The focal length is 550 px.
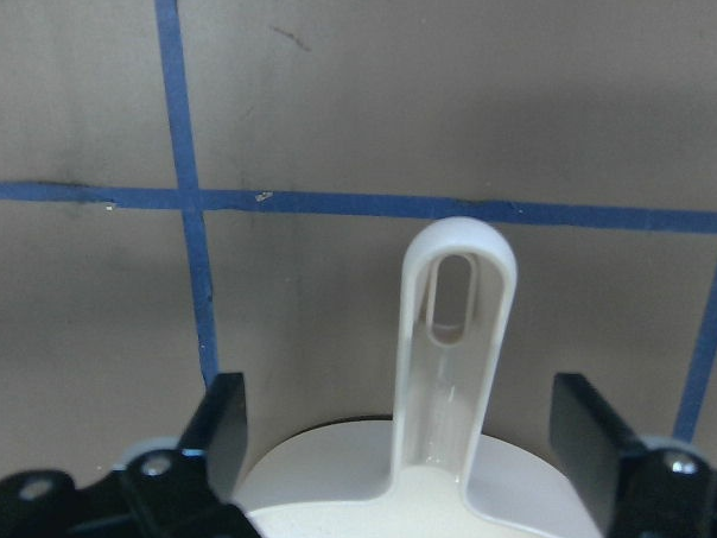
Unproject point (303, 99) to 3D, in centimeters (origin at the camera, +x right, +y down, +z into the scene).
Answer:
(-2.3, -7.2, 23.0)

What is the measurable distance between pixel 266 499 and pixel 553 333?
0.15m

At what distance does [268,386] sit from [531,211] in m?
0.15

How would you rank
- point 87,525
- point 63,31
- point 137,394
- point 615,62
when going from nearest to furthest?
1. point 87,525
2. point 615,62
3. point 63,31
4. point 137,394

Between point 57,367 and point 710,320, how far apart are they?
12.70 inches

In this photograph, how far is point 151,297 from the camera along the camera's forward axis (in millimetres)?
272

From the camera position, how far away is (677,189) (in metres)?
0.23

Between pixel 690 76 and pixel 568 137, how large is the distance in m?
0.05

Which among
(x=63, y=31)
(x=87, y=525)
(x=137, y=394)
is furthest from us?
(x=137, y=394)

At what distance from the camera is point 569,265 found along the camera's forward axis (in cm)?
24.2

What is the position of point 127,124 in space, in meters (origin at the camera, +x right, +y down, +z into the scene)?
(-0.103, -0.065, 0.243)

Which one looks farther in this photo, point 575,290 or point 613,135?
point 575,290

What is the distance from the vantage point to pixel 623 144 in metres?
0.22

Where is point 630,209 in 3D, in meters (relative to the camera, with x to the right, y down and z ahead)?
(0.114, -0.025, 0.231)

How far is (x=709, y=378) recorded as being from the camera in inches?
9.94

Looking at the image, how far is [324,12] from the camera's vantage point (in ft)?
0.71

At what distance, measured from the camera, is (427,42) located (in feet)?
0.71

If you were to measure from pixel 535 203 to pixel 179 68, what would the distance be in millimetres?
162

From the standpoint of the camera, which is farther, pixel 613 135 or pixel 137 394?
pixel 137 394

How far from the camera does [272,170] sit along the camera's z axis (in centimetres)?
24.3

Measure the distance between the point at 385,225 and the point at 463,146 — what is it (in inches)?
1.88

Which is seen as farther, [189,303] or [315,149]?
[189,303]

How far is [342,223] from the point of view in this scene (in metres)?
0.25
